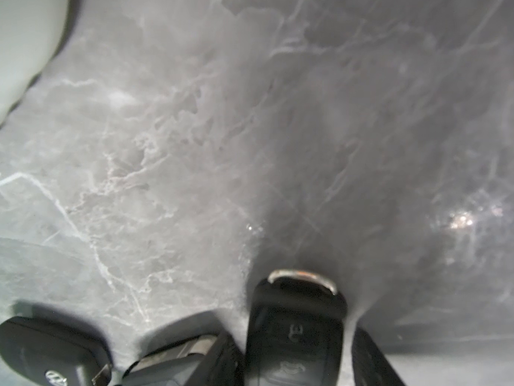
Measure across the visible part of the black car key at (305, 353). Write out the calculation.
True size ≈ 3.1 cm
Edge pixels: (246, 346), (340, 358)
Size in pixels = √((340 − 246)² + (358 − 346)²) = 95 px
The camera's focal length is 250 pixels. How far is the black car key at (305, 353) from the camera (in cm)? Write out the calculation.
Distance from the camera = focal length × true size / size in pixels = 250 × 3.1 / 95 = 8.2 cm
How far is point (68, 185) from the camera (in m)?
0.104
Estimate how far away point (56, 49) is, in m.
0.079
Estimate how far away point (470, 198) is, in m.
0.069
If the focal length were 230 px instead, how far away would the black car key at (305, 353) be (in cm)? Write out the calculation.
Distance from the camera = focal length × true size / size in pixels = 230 × 3.1 / 95 = 7.5 cm
